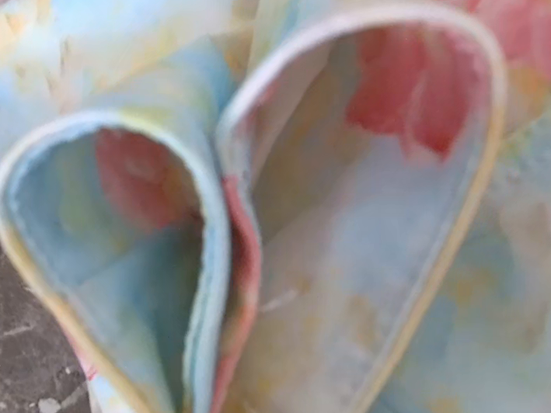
Q: The surface at 77,396 is less than 40cm from camera, true? (Y/N)
A: Y
Q: In this photo, does the surface at 30,307 lie less than 10cm from the point the shot was taken from? (Y/N)
A: N
Q: What depth would a depth sensor at the camera report for the surface at 173,26? Round it.
A: 13cm
Q: What's the 3D distance the surface at 101,71 to the surface at 30,307? Round it.
A: 8cm
Q: Please report the distance between the lens and the surface at 101,71. Round it.
A: 14cm
Q: In this image, which is closer: the surface at 40,336 or the surface at 148,43?
A: the surface at 148,43
